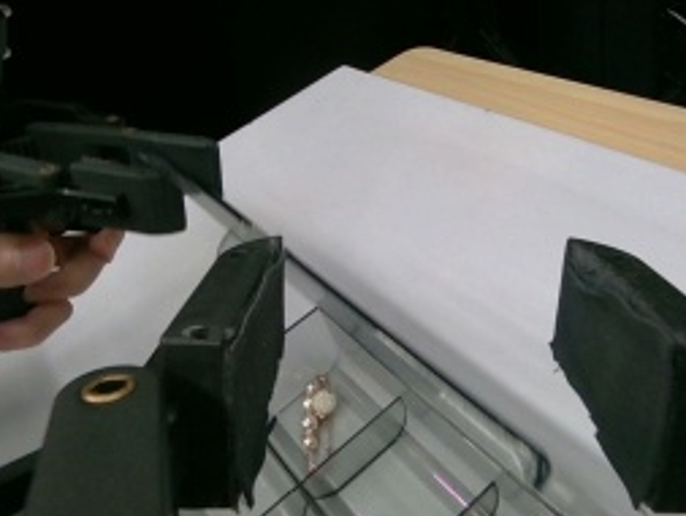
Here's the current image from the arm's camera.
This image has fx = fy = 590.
Depth to the spot at pixel (551, 403), please.
A) 0.60m
B) 0.13m
C) 0.28m
D) 0.06m
-> C
Of the spot at pixel (614, 205) and the spot at pixel (399, 161), which is a longer way from the camera?
A) the spot at pixel (399, 161)
B) the spot at pixel (614, 205)
-> A
In the actual world, the spot at pixel (399, 161) is how far from the spot at pixel (500, 313)?
A) 0.18m
B) 0.46m
C) 0.11m
D) 0.29m
-> A
Which is at less depth: the spot at pixel (42, 408) or the spot at pixel (500, 313)?
A) the spot at pixel (500, 313)
B) the spot at pixel (42, 408)
-> A
At what distance from the camera does the spot at pixel (519, 302) appear?
A) 0.33m
B) 0.54m
C) 0.88m
D) 1.45m
-> A
the spot at pixel (456, 310) further than 0.1m from cam
A) Yes
B) No
-> A
